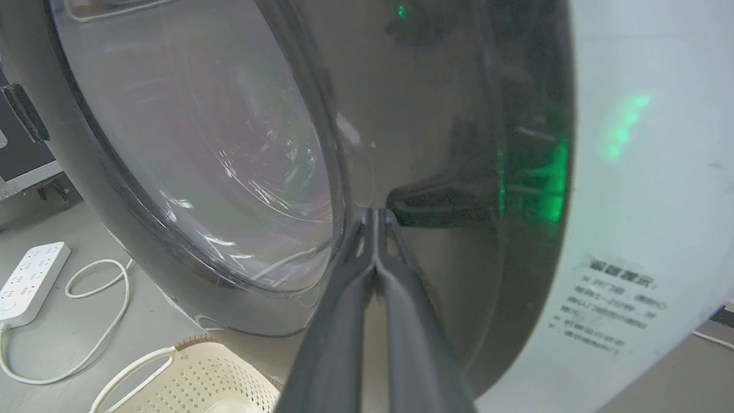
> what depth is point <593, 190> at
It's about 10 cm away.
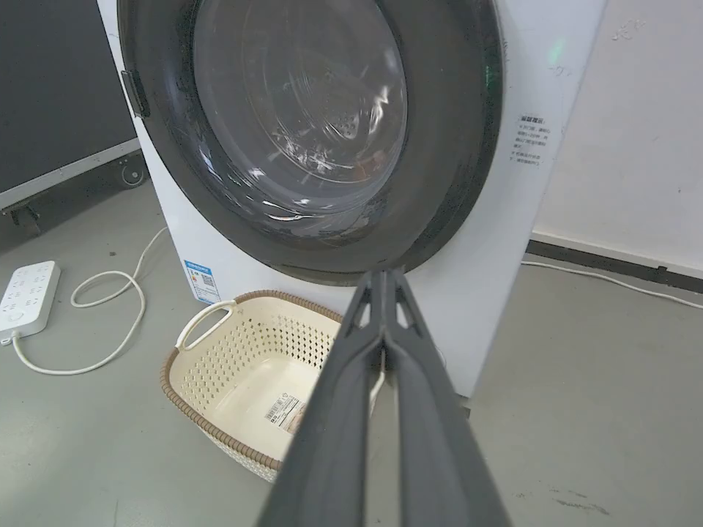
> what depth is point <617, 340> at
It's about 74 cm away.
